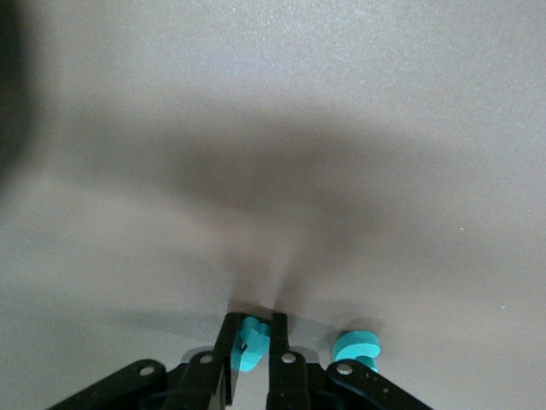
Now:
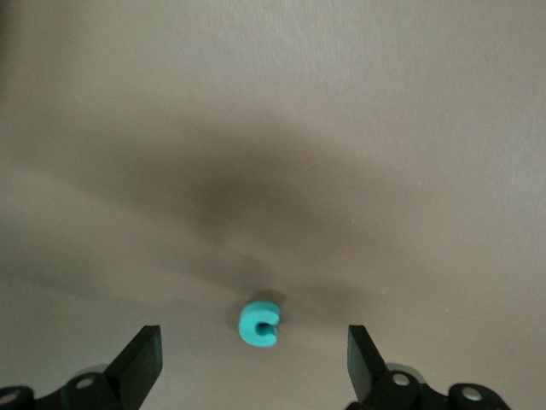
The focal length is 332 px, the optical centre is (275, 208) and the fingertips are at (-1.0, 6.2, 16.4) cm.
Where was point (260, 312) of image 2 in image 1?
[358, 345]
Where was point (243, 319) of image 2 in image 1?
[339, 354]
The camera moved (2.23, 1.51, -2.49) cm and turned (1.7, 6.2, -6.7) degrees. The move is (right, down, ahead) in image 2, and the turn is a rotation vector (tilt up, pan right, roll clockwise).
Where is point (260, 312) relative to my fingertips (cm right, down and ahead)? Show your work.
In image 1: (358, 345)
Lens distortion: small
Corrected for the turn = (358, 345) rotated by (-1.7, -6.2, 6.7) degrees = (305, 361)
Parallax in y = 361 - 312 = 49 px
Pixels from centre = 361 - 208 = 153 px
Depth = (focal length * move down - pixels from centre * move ahead) / parallax = (332 * 1.51 - 153 * (-2.49)) / 49 = (501.32 - (-380.97)) / 49 = 882.29 / 49 = 18.0 cm
Right of the camera = (x - centre x) * depth / focal length = (260 - 275) * 18.0 / 332 = -0.8 cm
Down from the camera = (y - centre y) * depth / focal length = (312 - 208) * 18.0 / 332 = 5.6 cm
From the fingertips = (right, down, depth) - fingertips = (-0.8, 5.6, 18.0) - (-1.0, 6.2, 16.4) = (0.2, -0.6, 1.6) cm
If I closed now, would that point be between the fingertips? no
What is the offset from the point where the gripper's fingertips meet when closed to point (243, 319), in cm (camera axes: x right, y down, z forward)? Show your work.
In image 1: (339, 354)
Lens distortion: small
Corrected for the turn = (339, 354) rotated by (-1.7, -6.2, 6.7) degrees = (285, 368)
Parallax in y = 368 - 319 = 49 px
Pixels from centre = 368 - 208 = 160 px
Depth = (focal length * move down - pixels from centre * move ahead) / parallax = (332 * 1.51 - 160 * (-2.49)) / 49 = (501.32 - (-398.4)) / 49 = 899.72 / 49 = 18.4 cm
Right of the camera = (x - centre x) * depth / focal length = (243 - 275) * 18.4 / 332 = -1.8 cm
Down from the camera = (y - centre y) * depth / focal length = (319 - 208) * 18.4 / 332 = 6.2 cm
From the fingertips = (right, down, depth) - fingertips = (-1.8, 6.2, 18.4) - (-1.0, 6.2, 16.4) = (-0.8, 0.0, 2.0) cm
If I closed now, would that point be between the fingertips? no
